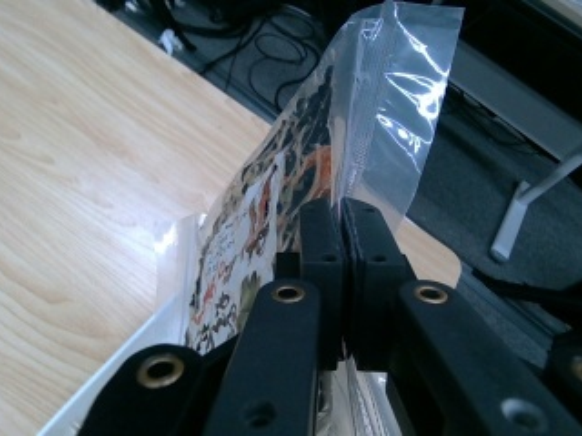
**Which one is farther, camera-wise: point [286, 287] or point [137, 218]? Answer in a sentence.**
Point [137, 218] is further.

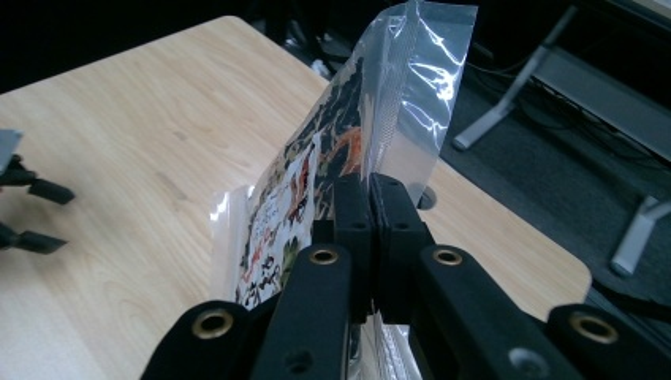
**Which one is farther, camera-wise: point [458, 263] or point [507, 165]? Answer in a sentence.**
Point [507, 165] is further.

